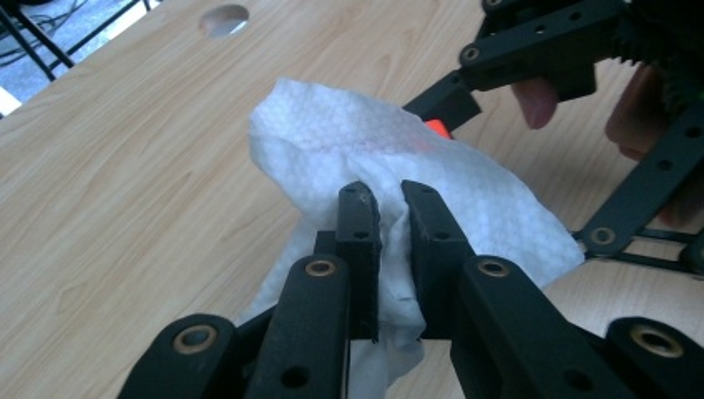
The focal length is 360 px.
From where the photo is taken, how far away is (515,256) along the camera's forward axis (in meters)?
0.093

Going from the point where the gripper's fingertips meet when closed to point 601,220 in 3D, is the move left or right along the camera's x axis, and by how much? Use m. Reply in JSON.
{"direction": "right", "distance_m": 0.058}

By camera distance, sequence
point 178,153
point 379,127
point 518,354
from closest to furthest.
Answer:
point 518,354 → point 379,127 → point 178,153

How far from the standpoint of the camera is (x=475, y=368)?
0.068 meters

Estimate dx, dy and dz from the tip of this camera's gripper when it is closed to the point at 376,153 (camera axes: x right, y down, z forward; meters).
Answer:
(-0.003, -0.020, -0.004)

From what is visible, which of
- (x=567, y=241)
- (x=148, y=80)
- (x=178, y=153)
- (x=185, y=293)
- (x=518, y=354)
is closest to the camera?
(x=518, y=354)

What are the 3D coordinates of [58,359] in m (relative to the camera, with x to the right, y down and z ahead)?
(-0.160, 0.088, 0.196)

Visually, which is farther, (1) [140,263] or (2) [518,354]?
(1) [140,263]

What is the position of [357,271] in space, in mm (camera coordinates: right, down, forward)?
(2, 16, 77)

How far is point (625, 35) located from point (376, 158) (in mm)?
86

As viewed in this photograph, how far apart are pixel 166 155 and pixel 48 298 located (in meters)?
0.113

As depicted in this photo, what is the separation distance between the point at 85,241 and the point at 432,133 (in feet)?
0.779

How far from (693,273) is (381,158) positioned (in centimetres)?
8.5

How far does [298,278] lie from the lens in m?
0.068

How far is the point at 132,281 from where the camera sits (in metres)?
0.215

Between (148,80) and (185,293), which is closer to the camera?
(185,293)

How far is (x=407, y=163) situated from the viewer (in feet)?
0.348

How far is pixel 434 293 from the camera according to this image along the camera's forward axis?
7.9cm

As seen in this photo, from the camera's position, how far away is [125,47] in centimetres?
33.4

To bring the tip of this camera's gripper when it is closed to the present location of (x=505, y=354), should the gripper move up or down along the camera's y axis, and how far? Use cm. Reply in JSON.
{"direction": "down", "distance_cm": 1.6}

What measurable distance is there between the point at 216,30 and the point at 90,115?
5.21 inches

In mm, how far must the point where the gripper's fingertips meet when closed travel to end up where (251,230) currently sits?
133

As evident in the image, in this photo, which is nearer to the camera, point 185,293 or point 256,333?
point 256,333

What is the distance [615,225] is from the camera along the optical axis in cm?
9.6

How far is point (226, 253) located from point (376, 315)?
0.524 ft

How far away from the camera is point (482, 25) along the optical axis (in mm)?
138

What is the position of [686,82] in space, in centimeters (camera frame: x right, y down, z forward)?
(9.3, -3.2, 9.9)
